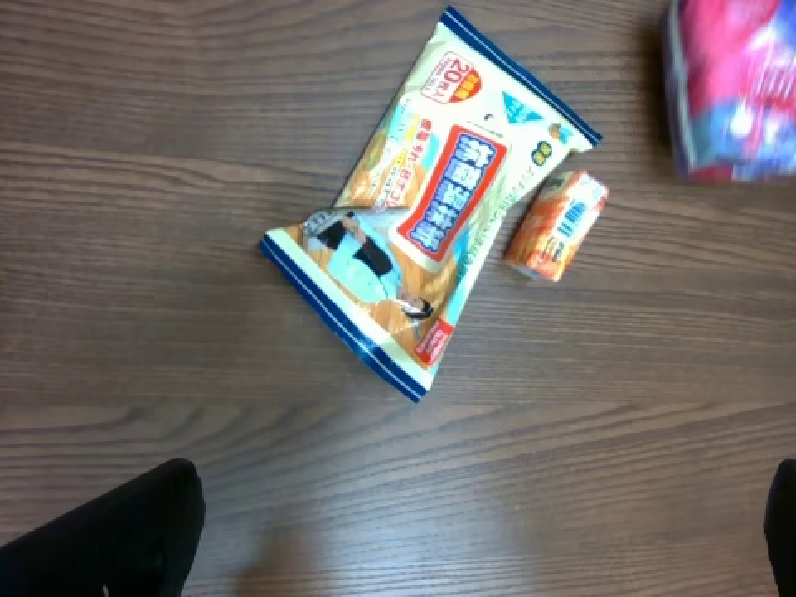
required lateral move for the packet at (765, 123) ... Right
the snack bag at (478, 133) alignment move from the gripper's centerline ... Right by 0.3 cm; up by 1.4 cm
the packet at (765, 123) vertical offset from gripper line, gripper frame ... Up by 2.1 cm
